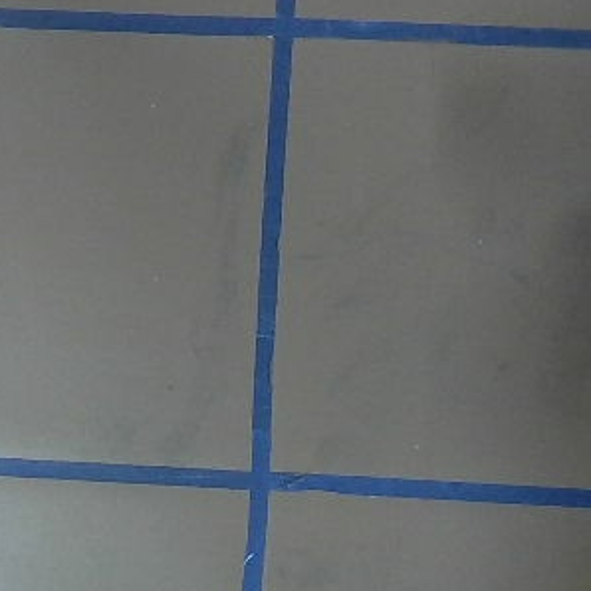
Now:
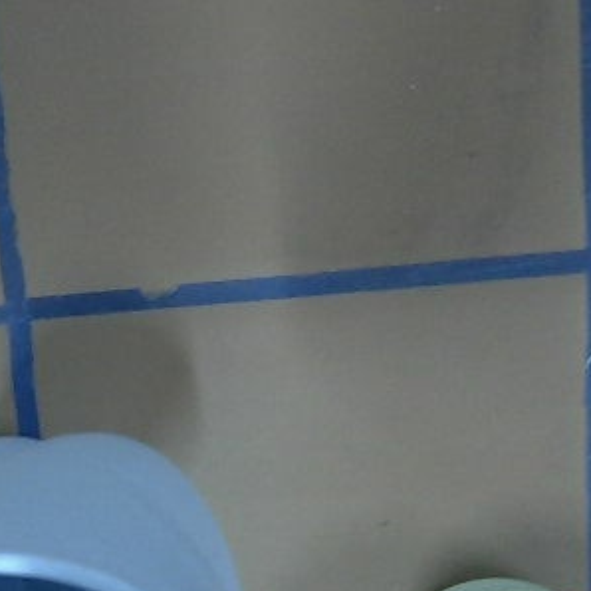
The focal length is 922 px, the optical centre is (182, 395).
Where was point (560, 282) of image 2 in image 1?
[229, 494]
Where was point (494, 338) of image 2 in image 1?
[176, 531]
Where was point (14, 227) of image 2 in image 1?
out of view
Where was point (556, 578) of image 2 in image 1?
out of view
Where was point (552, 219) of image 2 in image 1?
[226, 445]
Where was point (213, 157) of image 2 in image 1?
out of view
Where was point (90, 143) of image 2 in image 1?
out of view
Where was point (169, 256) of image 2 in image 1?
out of view
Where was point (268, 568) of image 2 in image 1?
out of view
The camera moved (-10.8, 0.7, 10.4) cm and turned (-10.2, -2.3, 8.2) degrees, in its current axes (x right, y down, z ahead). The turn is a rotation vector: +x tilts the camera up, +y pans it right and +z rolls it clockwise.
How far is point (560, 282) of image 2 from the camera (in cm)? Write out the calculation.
In image 1: (229, 494)
Lens distortion: small
With the camera's turn undone = (229, 494) rotated by (10.2, 2.3, -8.2) degrees = (268, 320)
Shift in x = 268 − 560 = -292 px
Pixels from centre = 268 − 182 = 86 px
Depth = (focal length × move right − pixels from centre × move ahead) / shift = (922 × (-10.8) − 86 × 10.4) / (-292) = (-9957.6 − 894.4) / (-292) = -10852 / (-292) = 37.2 cm
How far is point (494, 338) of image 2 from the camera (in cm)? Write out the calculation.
In image 1: (176, 531)
Lens distortion: small
With the camera's turn undone = (176, 531) rotated by (10.2, 2.3, -8.2) degrees = (220, 363)
Shift in x = 220 − 494 = -274 px
Pixels from centre = 220 − 182 = 38 px
Depth = (focal length × move right − pixels from centre × move ahead) / shift = (922 × (-10.8) − 38 × 10.4) / (-274) = (-9957.6 − 395.2) / (-274) = -10352.8 / (-274) = 37.8 cm
